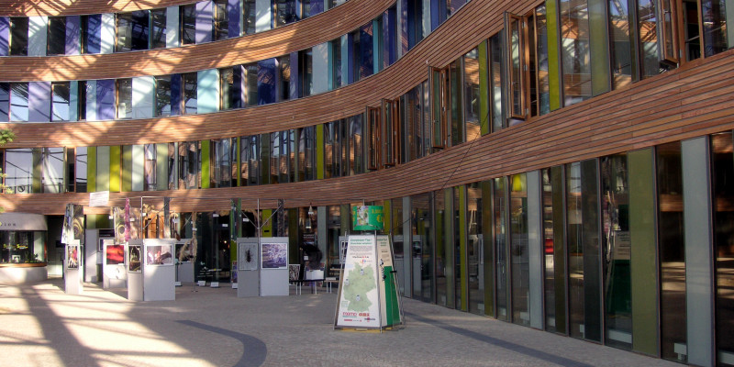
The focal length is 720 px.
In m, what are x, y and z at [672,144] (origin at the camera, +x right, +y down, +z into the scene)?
(4.63, -0.59, 10.86)

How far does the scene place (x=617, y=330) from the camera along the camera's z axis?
1209cm

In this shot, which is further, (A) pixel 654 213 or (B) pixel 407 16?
(B) pixel 407 16

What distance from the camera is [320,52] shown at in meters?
30.5

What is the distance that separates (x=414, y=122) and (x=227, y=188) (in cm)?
1372

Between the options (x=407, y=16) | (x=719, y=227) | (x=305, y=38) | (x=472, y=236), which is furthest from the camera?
(x=305, y=38)

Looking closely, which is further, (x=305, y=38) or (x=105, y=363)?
(x=305, y=38)

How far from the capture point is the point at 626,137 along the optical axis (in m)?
11.9

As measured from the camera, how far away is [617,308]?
12.0 m

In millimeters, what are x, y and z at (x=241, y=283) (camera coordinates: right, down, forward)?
(-4399, 3497, 25234)

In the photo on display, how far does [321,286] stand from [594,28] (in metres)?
18.6

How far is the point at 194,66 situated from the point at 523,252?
77.0 ft

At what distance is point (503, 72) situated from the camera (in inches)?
650

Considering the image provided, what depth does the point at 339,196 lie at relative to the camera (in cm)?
2916

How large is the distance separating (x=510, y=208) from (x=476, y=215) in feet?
6.34

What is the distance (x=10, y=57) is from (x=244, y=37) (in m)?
12.9

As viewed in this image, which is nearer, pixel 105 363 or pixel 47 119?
pixel 105 363

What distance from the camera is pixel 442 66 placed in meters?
20.1

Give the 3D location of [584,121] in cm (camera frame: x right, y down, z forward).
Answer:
(396, -113, 1306)

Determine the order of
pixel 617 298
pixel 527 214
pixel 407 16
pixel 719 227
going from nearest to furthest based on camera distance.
pixel 719 227, pixel 617 298, pixel 527 214, pixel 407 16

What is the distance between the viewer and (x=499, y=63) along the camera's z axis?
16766 mm

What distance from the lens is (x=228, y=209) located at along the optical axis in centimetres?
3334

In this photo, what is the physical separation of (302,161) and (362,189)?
4801mm
